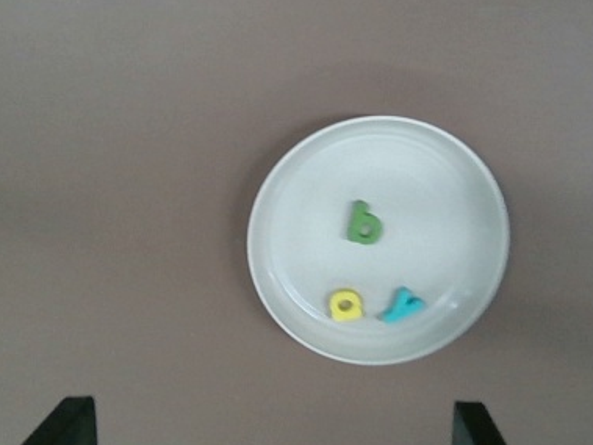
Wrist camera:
<question>Horizontal and vertical move so the jaws point at the beige plate at pixel <457, 182>, in inches? A rough figure will do. Spell it out.</question>
<answer>right by five inches / up by one inch</answer>
<question>Along the gripper's pointing direction, how far is the fingertip plane from the beige plate at pixel <457, 182>, in inches? A rough figure will do. Spell it out.</question>
<answer>twelve inches</answer>
